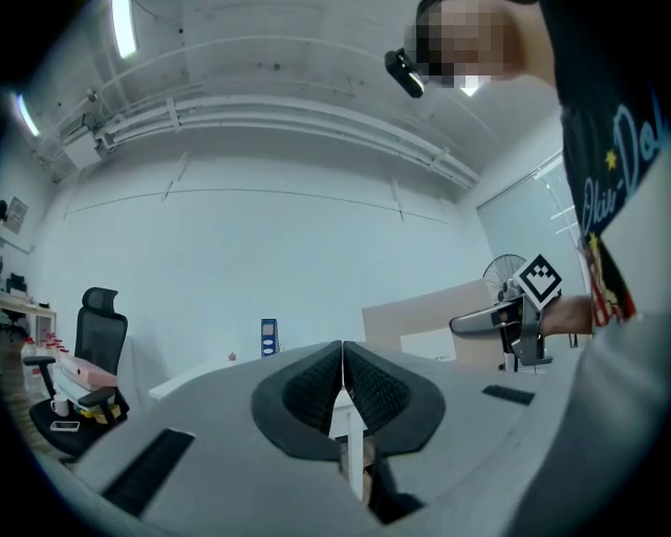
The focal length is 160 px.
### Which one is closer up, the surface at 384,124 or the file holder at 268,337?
file holder at 268,337

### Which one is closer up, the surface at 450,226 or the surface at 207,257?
surface at 207,257

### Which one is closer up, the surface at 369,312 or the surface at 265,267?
surface at 369,312

